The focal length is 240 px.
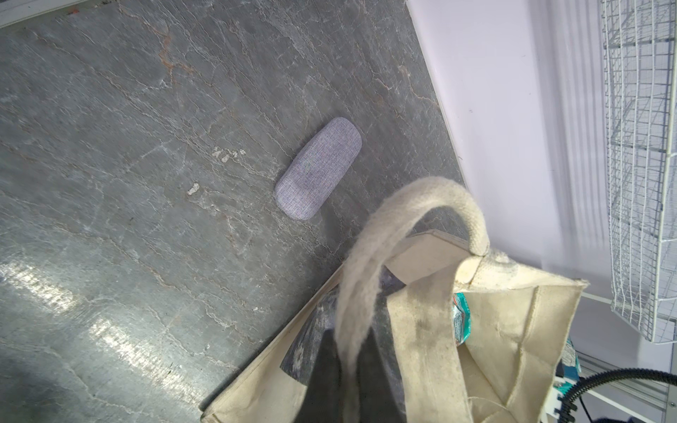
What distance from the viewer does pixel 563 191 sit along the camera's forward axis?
1.645 ft

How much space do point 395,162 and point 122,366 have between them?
0.451 m

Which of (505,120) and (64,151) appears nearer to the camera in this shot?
(64,151)

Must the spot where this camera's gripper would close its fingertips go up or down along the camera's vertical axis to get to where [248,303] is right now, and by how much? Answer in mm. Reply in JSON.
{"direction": "down", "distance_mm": 65}

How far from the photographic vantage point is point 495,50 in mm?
428

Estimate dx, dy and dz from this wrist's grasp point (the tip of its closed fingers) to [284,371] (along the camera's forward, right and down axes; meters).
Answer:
(0.186, -0.068, 0.128)

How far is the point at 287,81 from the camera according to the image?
323mm

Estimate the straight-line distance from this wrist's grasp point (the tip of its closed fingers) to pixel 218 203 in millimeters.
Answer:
247

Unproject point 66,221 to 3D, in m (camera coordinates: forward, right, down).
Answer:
(0.215, -0.250, 0.010)

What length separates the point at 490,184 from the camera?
0.598 metres

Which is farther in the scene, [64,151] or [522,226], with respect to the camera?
[522,226]

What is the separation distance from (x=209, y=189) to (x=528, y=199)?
2.152 ft

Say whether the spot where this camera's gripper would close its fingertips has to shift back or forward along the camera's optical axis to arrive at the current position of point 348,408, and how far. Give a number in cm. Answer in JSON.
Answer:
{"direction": "back", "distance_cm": 2.5}

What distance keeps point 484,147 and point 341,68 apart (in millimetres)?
382

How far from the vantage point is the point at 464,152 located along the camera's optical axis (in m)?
0.586

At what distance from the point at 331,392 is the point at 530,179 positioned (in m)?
0.635

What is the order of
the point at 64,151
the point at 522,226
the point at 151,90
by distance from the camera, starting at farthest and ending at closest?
the point at 522,226
the point at 151,90
the point at 64,151

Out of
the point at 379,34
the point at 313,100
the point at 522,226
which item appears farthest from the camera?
the point at 522,226

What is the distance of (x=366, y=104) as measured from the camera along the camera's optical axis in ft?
1.324

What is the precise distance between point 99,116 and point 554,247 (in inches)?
33.80

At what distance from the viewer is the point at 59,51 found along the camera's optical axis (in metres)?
0.207

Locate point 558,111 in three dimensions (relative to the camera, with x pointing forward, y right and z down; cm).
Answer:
(42.8, 38.9, -16.3)

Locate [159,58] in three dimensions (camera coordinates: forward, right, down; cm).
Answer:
(24.5, -19.0, -14.5)

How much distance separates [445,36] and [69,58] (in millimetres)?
544

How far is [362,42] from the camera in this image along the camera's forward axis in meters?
0.391

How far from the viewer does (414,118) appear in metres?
0.476

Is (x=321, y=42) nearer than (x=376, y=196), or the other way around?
(x=321, y=42)
